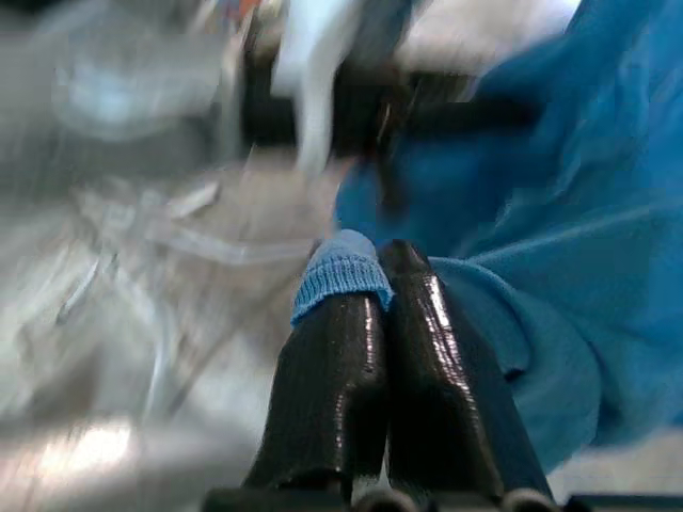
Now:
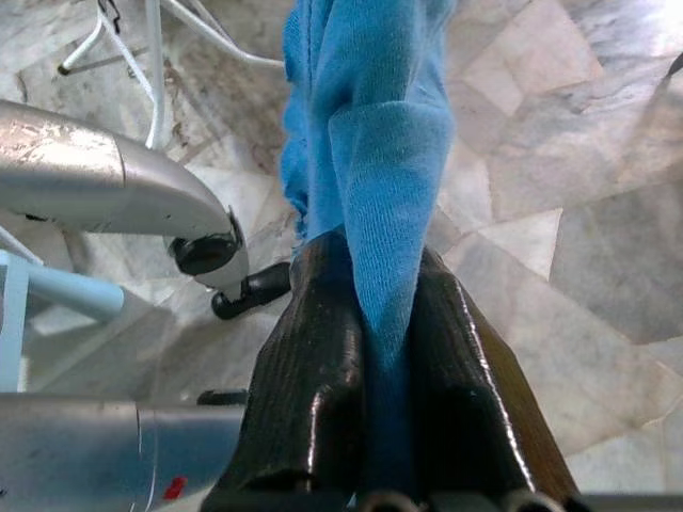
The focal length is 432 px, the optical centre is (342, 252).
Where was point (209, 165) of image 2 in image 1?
[227, 373]
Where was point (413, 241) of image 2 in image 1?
moved
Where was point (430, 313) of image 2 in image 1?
on the gripper
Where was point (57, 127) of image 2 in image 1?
[63, 443]
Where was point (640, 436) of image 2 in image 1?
out of view
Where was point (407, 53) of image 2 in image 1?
moved
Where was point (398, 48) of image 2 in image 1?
moved
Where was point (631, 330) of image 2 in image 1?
out of view
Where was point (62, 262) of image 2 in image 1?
out of view
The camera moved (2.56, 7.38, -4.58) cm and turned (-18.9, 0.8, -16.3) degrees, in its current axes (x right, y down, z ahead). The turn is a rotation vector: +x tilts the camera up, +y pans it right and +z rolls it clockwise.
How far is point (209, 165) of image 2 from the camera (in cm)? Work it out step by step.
Match in image 1: (227, 373)
Lens distortion: small
Corrected for the turn = (227, 373) rotated by (18.9, -0.8, 16.3) degrees = (215, 193)
Disparity in y = 193 - 165 = 28 px
Pixels from centre = 193 - 252 = -59 px
Depth = (focal length × move down - pixels from centre × move ahead) / disparity = (432 × 7.38 - (-59) × (-4.58)) / 28 = (3188.16 - 270.22) / 28 = 2917.94 / 28 = 104.2 cm
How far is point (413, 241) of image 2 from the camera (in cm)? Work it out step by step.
Match in image 1: it moved, so can't triangulate
Estimated depth ≈ 7.0 cm
